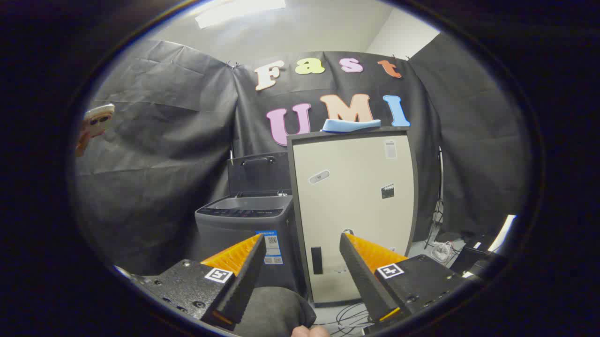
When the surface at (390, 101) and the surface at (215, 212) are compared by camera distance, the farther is the surface at (390, 101).
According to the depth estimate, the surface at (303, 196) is 39.8 cm from the camera.
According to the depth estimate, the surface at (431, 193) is 84.3 cm from the camera.
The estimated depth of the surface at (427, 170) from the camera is 83.1 cm.
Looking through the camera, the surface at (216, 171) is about 78.2 cm away.
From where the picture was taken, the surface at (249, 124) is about 93.9 cm away.
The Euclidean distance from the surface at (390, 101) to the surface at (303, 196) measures 97.8 cm.
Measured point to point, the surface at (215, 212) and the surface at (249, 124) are 71.9 cm apart.
